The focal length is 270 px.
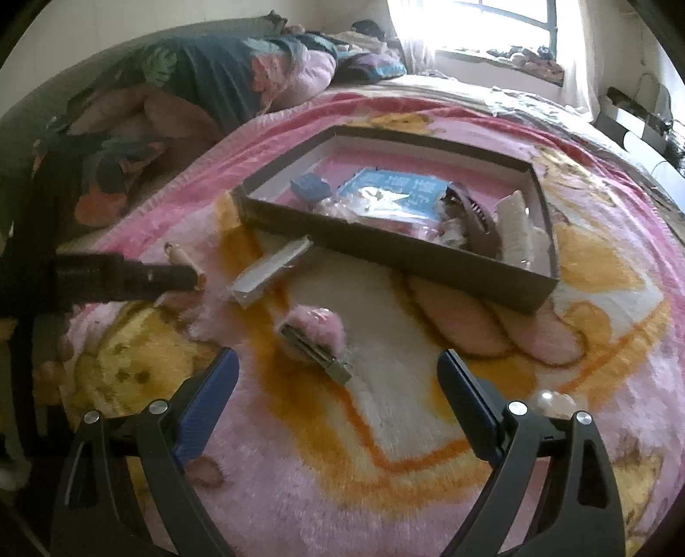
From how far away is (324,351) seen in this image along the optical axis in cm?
13.9

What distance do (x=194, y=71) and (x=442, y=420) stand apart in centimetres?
61.6

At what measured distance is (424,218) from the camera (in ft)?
0.689

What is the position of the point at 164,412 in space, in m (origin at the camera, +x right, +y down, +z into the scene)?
(-0.056, 0.042, 0.063)

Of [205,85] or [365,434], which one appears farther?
[205,85]

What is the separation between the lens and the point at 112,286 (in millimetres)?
101

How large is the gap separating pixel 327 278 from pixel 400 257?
57 mm

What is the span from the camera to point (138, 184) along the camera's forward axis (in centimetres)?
42.6

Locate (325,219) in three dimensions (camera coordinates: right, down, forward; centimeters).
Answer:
(-1.3, -4.5, 20.1)

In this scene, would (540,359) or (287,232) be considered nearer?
(540,359)

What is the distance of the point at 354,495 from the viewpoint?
0.099 m

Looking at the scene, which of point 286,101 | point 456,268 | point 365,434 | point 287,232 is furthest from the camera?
point 286,101

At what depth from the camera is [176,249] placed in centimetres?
21.9

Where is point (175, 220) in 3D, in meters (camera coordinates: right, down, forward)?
(-0.223, -0.079, 0.302)

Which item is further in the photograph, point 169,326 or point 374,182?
point 374,182

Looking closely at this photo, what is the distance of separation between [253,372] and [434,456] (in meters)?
0.115

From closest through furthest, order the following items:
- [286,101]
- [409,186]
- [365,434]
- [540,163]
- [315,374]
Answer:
[365,434]
[315,374]
[409,186]
[540,163]
[286,101]

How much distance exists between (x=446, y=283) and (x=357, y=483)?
0.149 meters

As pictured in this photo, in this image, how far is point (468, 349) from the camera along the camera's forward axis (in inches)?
6.10

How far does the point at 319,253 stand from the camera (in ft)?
0.739

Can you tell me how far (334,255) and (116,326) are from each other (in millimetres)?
217

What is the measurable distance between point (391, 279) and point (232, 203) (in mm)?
227

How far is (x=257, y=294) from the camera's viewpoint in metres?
0.173
